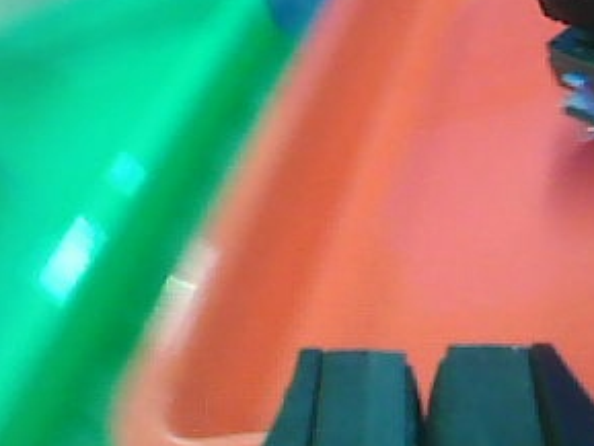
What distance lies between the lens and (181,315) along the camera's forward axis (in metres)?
0.287

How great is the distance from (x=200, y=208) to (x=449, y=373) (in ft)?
0.998

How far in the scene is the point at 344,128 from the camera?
1.176ft

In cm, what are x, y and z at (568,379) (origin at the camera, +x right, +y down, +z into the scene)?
(2.7, 1.6, 10.0)

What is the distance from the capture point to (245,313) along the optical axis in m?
0.298

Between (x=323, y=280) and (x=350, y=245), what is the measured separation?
0.056 feet

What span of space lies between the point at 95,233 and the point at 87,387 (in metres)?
0.051

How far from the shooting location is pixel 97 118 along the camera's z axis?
0.488m

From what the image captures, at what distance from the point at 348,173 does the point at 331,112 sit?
2.2cm

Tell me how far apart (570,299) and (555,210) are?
37 mm

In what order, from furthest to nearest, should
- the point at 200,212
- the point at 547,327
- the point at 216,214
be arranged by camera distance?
the point at 200,212, the point at 216,214, the point at 547,327

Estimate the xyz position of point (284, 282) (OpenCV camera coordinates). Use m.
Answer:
(-0.004, 0.018, 0.315)

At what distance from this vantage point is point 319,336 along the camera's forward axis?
31.7 cm

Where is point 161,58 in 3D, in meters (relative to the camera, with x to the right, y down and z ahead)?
(-0.066, -0.081, 0.508)

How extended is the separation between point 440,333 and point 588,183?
65 millimetres

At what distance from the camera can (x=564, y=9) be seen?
0.264 metres

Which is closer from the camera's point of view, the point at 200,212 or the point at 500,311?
the point at 500,311

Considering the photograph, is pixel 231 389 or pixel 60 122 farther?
pixel 60 122

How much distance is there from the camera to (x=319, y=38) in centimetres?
37.3

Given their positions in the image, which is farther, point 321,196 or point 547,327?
point 321,196

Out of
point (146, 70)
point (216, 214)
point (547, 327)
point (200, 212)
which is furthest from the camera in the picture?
point (146, 70)

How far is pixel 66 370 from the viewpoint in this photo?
1.103 feet

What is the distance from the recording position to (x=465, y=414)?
96 mm
